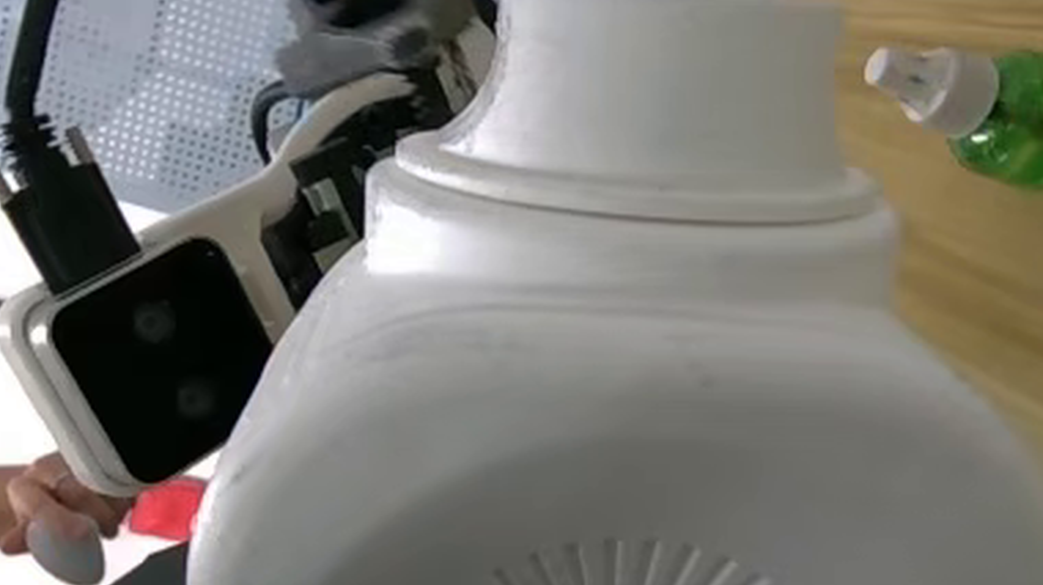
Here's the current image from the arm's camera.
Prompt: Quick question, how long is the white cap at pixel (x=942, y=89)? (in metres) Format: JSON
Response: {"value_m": 0.038}

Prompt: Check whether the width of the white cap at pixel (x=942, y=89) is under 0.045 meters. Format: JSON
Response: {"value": true}

